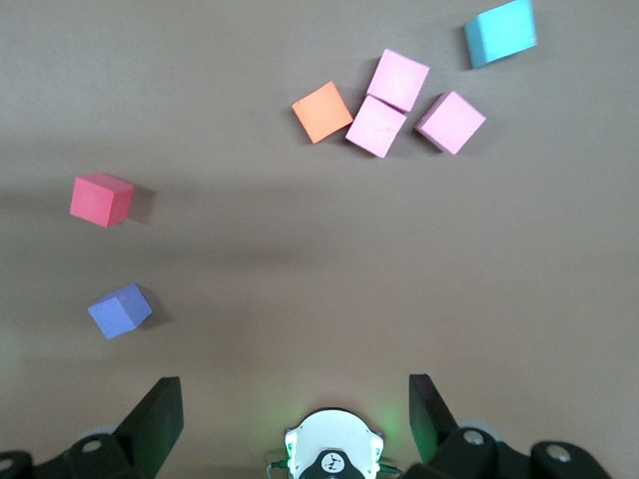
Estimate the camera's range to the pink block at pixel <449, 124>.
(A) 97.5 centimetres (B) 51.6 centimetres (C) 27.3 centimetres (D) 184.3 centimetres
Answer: B
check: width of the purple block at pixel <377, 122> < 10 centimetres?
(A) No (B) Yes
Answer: B
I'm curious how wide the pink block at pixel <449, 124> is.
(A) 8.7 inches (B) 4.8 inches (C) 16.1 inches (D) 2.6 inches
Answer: D
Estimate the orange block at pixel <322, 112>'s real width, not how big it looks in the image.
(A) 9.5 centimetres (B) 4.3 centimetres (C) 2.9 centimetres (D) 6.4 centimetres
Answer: D
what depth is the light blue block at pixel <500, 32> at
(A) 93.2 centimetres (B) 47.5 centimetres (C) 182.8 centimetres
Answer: B
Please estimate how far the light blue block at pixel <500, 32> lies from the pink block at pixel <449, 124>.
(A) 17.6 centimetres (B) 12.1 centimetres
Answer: B
